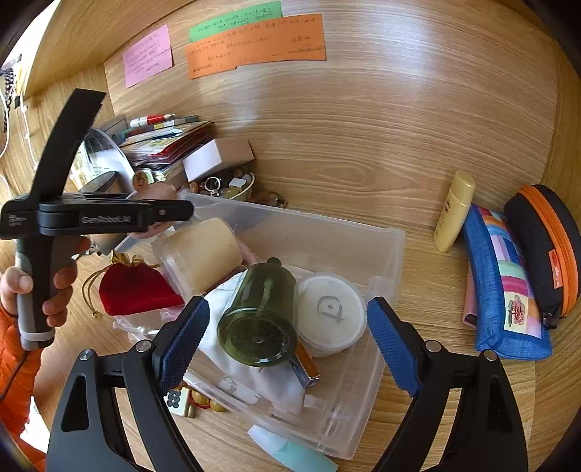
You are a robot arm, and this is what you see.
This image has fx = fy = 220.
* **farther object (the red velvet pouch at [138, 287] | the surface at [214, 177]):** The surface at [214, 177].
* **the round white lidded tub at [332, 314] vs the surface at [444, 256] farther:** The surface at [444, 256].
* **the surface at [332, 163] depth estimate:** 27.9 cm.
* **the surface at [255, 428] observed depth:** 12.0 cm.
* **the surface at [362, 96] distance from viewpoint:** 20.8 cm.
